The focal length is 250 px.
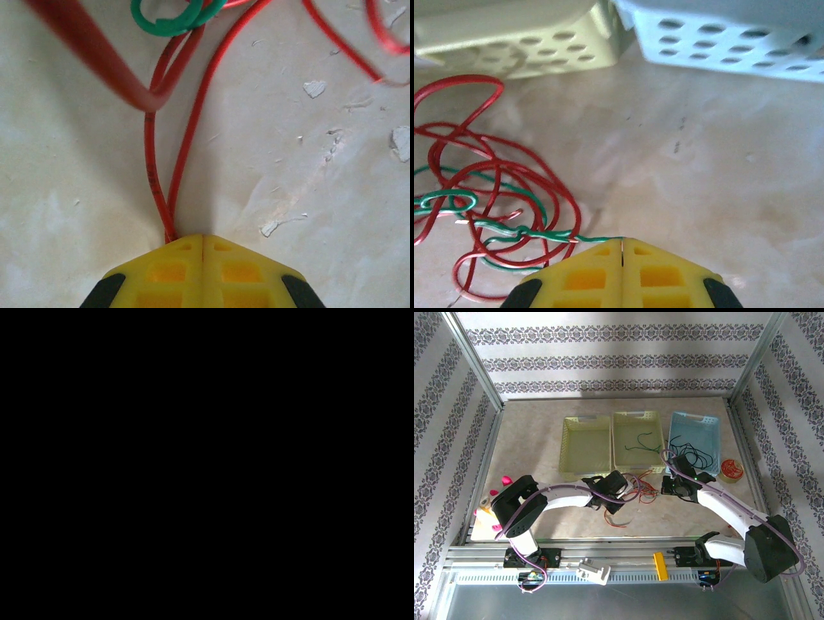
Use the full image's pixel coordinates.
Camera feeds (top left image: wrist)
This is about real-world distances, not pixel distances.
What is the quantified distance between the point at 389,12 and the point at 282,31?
0.04 m

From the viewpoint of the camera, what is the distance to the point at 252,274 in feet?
0.23

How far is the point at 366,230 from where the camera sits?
9.7 centimetres

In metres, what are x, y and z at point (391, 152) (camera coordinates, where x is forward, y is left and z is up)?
(0.096, -0.074, 0.001)

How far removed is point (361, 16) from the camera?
0.09 m

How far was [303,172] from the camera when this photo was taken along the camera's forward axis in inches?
3.74

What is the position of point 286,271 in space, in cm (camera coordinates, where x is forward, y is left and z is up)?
(6.6, -2.3, -3.0)

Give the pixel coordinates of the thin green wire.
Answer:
(168,28)

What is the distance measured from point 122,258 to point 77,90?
0.06 meters

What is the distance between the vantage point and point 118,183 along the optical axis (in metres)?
0.09

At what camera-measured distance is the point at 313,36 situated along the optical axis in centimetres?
9.3

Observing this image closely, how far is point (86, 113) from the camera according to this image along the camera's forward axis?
0.09 m

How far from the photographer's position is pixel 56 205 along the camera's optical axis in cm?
9.1

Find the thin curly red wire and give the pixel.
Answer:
(192, 128)

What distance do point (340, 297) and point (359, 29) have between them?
103mm

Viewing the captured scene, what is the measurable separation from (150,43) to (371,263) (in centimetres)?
11.9
